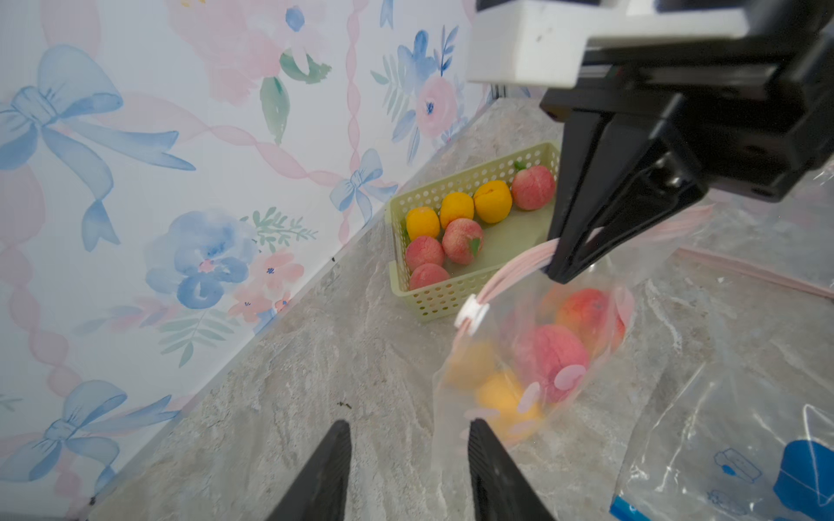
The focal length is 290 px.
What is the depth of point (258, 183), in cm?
47.9
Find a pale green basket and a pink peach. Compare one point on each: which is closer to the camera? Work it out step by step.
Pale green basket: at (519, 232), depth: about 48.1 cm
Pink peach: at (464, 234), depth: about 43.6 cm
Compare the depths: 43.6 < 48.1
Closer: pink peach
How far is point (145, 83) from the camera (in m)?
0.355
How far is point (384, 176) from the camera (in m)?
0.653
